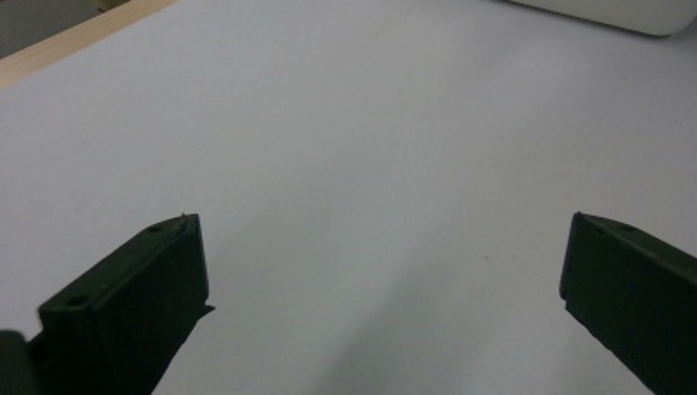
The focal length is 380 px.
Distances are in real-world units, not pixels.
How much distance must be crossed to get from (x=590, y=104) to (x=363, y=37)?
0.177m

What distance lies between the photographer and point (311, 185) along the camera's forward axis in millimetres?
216

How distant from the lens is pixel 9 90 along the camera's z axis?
0.286 metres

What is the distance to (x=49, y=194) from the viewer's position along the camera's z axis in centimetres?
22.1

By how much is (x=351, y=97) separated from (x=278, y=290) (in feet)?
0.482

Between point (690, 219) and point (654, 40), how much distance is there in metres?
0.174

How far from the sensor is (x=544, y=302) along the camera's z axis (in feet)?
0.547

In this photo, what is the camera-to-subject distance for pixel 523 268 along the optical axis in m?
0.178

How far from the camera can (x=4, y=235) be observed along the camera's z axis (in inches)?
8.01

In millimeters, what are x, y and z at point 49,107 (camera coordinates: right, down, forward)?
(-215, -65, 271)

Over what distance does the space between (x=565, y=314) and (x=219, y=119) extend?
23.0 cm

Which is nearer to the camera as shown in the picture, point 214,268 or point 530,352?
point 530,352

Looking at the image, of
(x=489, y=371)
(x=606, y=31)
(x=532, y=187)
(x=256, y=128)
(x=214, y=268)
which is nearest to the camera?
(x=489, y=371)

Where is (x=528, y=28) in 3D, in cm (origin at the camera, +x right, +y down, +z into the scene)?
(14.9, -14.0, 30.6)

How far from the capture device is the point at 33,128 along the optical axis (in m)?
0.258

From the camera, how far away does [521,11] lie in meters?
0.322

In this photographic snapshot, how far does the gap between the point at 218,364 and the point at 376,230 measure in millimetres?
96

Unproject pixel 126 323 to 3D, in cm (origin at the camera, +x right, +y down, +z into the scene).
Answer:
(-3.7, 2.1, 6.3)

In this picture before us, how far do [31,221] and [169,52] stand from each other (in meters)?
0.170

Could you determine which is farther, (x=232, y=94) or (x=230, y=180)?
(x=232, y=94)

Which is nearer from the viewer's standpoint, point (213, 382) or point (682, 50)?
point (213, 382)

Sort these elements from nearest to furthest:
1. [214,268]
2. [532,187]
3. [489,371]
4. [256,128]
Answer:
[489,371] < [214,268] < [532,187] < [256,128]

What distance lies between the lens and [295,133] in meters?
0.243
